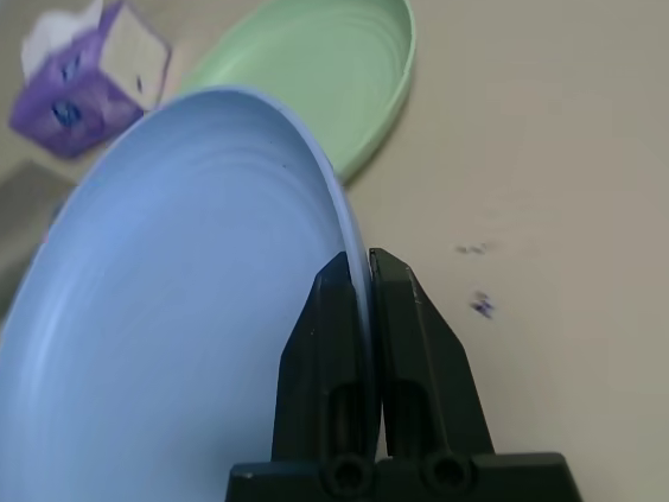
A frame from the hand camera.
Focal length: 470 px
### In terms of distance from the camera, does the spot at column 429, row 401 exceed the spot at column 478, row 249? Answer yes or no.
no

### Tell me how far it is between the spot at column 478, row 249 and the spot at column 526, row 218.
2.3 cm

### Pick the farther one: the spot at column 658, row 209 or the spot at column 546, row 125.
the spot at column 546, row 125

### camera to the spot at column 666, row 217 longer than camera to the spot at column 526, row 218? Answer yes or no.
no

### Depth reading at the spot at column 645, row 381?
15.3 cm

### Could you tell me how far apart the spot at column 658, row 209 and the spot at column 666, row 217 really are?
0.4 cm

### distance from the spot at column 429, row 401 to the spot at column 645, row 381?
11.5 cm

